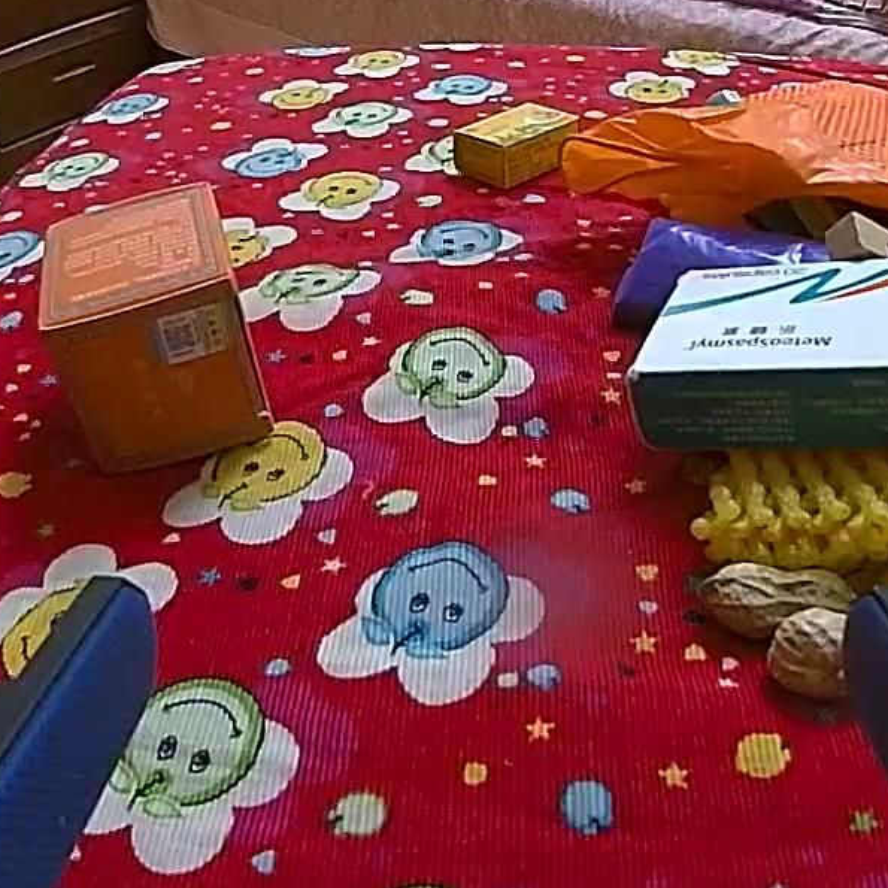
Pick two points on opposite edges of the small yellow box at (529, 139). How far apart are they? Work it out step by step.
Actual size ≈ 4.8 cm
Opposite edges: (455, 168), (578, 121)
Size in pixels = √((578 − 455)² + (168 − 121)²) = 132 px
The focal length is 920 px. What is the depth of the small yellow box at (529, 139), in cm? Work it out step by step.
Depth = focal length × actual size ÷ size in pixels = 920 × 4.8 ÷ 132 = 33.5 cm
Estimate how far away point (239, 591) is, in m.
0.171
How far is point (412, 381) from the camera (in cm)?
22.6
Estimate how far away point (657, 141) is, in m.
0.256
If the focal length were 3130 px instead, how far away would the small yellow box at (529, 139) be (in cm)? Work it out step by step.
Depth = focal length × actual size ÷ size in pixels = 3130 × 4.8 ÷ 132 = 113.8 cm
